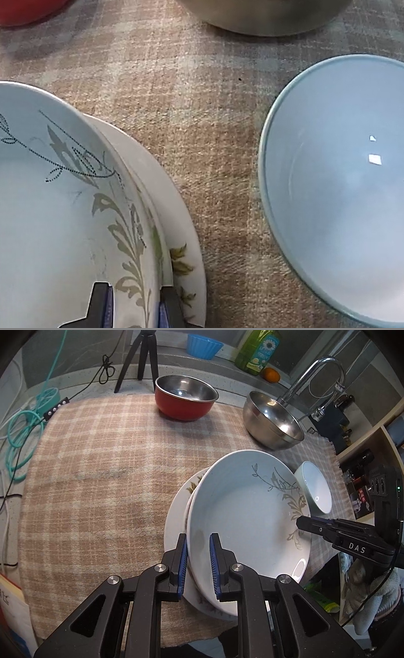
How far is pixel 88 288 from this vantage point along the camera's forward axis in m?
0.14

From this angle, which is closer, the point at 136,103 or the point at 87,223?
the point at 87,223

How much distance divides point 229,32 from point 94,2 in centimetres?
11.4

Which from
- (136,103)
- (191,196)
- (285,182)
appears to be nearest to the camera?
(285,182)

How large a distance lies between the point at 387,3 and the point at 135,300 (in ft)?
0.88

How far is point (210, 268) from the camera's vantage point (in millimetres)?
167

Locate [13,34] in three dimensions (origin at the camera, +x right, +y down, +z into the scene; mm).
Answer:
(-150, -113, 255)

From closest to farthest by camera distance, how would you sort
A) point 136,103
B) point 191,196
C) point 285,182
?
1. point 285,182
2. point 191,196
3. point 136,103

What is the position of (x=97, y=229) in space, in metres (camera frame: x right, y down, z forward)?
(-0.043, 0.027, 0.142)

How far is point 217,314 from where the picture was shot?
159 millimetres

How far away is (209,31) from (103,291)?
180mm

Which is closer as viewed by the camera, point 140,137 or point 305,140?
point 305,140

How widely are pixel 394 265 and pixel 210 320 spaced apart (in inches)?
3.59

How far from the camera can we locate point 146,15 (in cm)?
24.1

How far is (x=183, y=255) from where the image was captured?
5.68 inches

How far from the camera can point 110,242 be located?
0.453ft

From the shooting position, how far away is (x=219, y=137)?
19.4 cm

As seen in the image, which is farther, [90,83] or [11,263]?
[90,83]

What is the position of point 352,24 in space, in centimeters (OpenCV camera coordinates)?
(10.8, -9.7, 22.2)

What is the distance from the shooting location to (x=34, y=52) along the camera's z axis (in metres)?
0.24

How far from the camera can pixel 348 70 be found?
0.14 m

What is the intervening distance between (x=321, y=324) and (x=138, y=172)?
0.11m

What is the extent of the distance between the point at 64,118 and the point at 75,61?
11.2 centimetres
